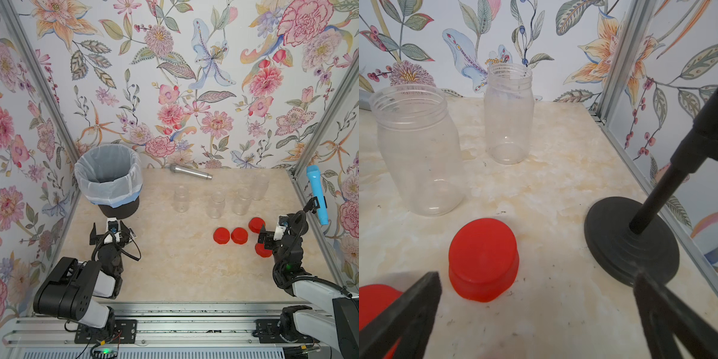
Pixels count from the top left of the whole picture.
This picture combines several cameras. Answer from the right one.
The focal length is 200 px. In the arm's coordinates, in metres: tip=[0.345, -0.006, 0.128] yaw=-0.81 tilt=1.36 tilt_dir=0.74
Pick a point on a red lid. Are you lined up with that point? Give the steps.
Red lid: at (483, 255)
Spot straight below the gripper: (522, 352)
Error right in the picture ≈ -0.044 m
Error up in the picture ≈ 0.061 m
Picture right, in the arm's axes = (cos(yaw), sin(yaw)) = (cos(-0.81), sin(-0.81)) = (0.689, -0.724)
Picture up, in the arm's axes = (-sin(yaw), cos(yaw)) = (0.724, 0.689)
Move = error right * picture right + error up * picture up = -0.044 * (0.689, -0.724) + 0.061 * (0.724, 0.689) = (0.014, 0.074) m
Goal = tip + move = (0.345, -0.006) + (0.014, 0.074) = (0.359, 0.068) m
Distance to move = sqrt(0.014^2 + 0.074^2) = 0.075 m
Lined up (within 0.02 m)? 0.075 >= 0.02, so no
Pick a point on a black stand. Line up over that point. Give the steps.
Black stand: at (629, 239)
Spot straight below the gripper: (522, 352)
Error right in the picture ≈ 0.121 m
Error up in the picture ≈ 0.100 m
Picture right, in the arm's axes = (cos(yaw), sin(yaw)) = (cos(-0.81), sin(-0.81)) = (0.689, -0.724)
Picture up, in the arm's axes = (-sin(yaw), cos(yaw)) = (0.724, 0.689)
Move = error right * picture right + error up * picture up = 0.121 * (0.689, -0.724) + 0.100 * (0.724, 0.689) = (0.156, -0.019) m
Goal = tip + move = (0.345, -0.006) + (0.156, -0.019) = (0.501, -0.025) m
Distance to move = sqrt(0.156^2 + (-0.019)^2) = 0.157 m
Lined up to begin with (within 0.02 m)? 0.157 >= 0.02, so no
